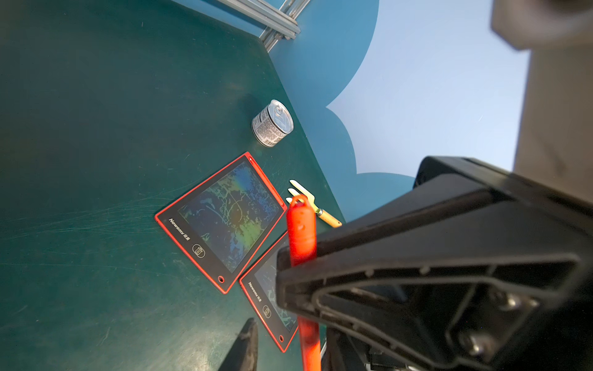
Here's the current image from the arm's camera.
Would the tin can make it through a 6.4 centimetres-wide passage?
Options: No | Yes
Answer: No
What's the z-distance of the tin can from the camera?
Options: 43 centimetres | 193 centimetres | 71 centimetres | 117 centimetres
Answer: 43 centimetres
Depth of the red stylus from the viewer?
Options: 3 centimetres | 10 centimetres | 4 centimetres | 6 centimetres
Answer: 6 centimetres
